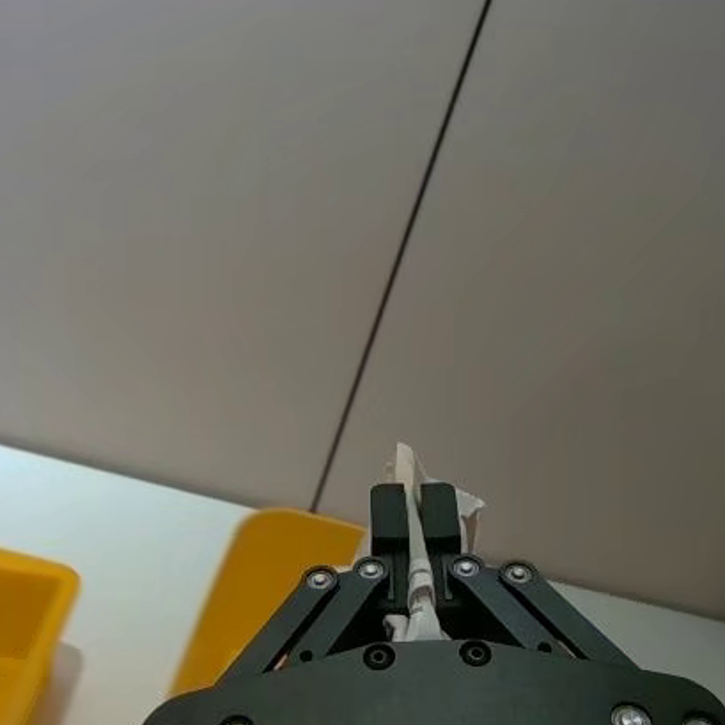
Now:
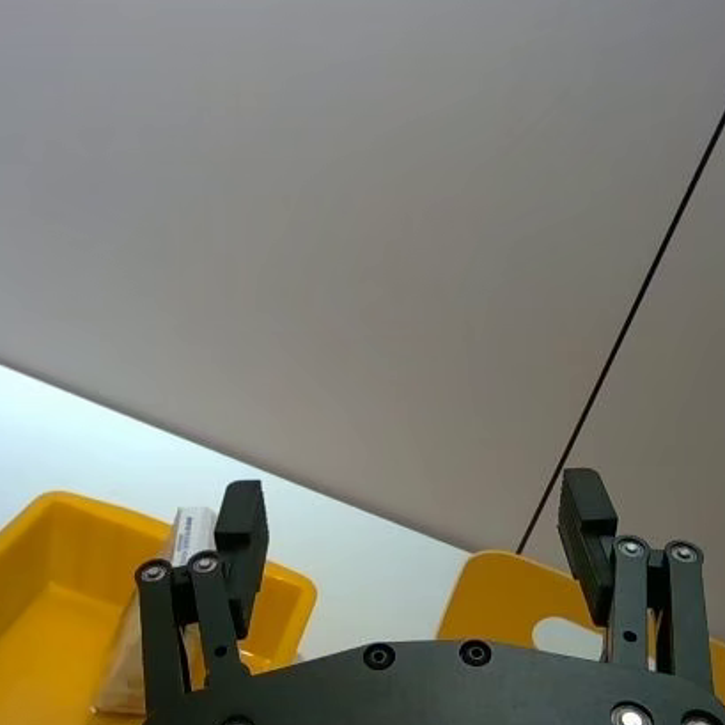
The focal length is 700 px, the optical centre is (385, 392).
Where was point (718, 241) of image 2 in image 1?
[477, 182]
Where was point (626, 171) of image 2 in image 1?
[383, 109]
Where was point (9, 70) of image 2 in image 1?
out of view
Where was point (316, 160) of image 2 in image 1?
[44, 96]
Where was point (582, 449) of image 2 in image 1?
[368, 397]
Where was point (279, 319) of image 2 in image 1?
[25, 281]
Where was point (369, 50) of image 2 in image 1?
out of view
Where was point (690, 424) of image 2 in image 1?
[467, 364]
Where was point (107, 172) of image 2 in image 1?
out of view
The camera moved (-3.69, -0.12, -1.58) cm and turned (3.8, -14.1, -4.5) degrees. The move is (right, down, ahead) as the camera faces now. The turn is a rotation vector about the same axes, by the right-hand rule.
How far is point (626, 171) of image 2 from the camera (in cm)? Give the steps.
Match in image 1: (383, 109)
Lens distortion: small
With the camera's turn undone = (383, 109) rotated by (-3.8, 14.1, 4.5) degrees = (577, 161)
Parallax in x = 577 - 626 = -49 px
Pixels from centre = 577 - 385 = 192 px
Depth = (focal length * move right - pixels from centre * move ahead) / parallax = (700 * (-3.69) - 192 * (-1.58)) / (-49) = (-2583 - (-303.36)) / (-49) = -2279.64 / (-49) = 46.5 cm
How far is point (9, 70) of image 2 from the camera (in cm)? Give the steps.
Match in image 1: out of view, so can't triangulate
Depth by eye: about 51.5 cm
